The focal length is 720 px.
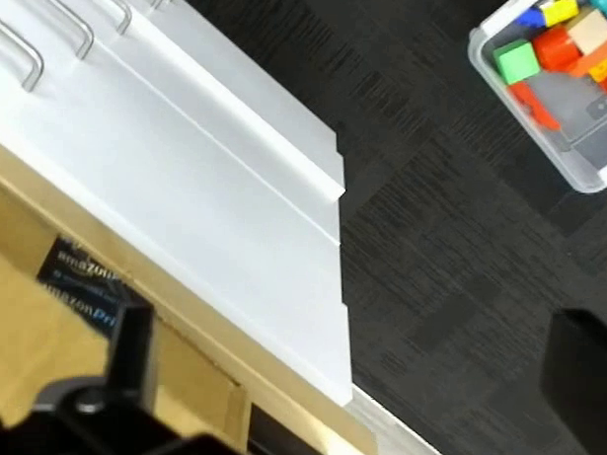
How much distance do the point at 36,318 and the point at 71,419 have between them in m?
0.099

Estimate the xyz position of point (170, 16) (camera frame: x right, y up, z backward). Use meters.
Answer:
(-0.187, 0.294, -1.008)

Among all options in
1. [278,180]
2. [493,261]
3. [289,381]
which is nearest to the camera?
[289,381]

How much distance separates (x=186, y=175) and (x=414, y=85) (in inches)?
30.45

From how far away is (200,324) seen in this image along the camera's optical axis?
0.464 m

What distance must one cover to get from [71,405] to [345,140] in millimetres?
1284

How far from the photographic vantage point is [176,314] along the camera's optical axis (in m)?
0.447

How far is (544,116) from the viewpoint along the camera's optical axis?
4.333 ft

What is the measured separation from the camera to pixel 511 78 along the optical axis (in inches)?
50.17

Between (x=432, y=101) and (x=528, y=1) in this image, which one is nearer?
(x=528, y=1)

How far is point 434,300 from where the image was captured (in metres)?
1.502

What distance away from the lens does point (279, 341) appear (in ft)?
1.767

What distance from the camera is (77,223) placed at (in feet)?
1.469

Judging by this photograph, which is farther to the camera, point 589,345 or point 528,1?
point 528,1

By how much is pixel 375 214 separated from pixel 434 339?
12.15 inches

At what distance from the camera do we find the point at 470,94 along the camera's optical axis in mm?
1337

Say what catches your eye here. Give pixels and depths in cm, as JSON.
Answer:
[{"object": "printed tape", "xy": [83, 277], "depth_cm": 39.8}]

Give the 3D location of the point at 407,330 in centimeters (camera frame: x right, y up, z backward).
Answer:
(21.1, -21.4, -153.0)
